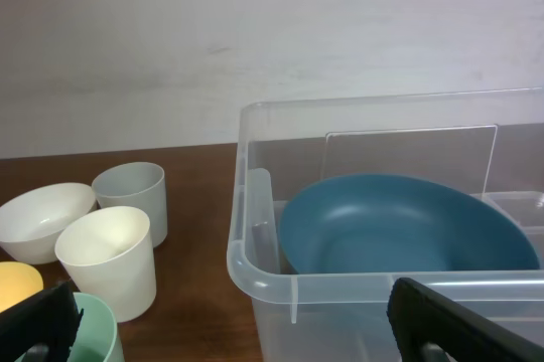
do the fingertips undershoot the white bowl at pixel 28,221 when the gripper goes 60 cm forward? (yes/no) No.
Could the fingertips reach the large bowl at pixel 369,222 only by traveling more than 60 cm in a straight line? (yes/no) No.
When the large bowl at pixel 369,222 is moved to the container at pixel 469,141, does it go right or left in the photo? Right.
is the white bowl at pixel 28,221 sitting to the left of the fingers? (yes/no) Yes.
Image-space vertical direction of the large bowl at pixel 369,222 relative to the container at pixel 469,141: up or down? Down.
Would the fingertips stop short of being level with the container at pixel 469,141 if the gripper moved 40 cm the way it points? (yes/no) No.
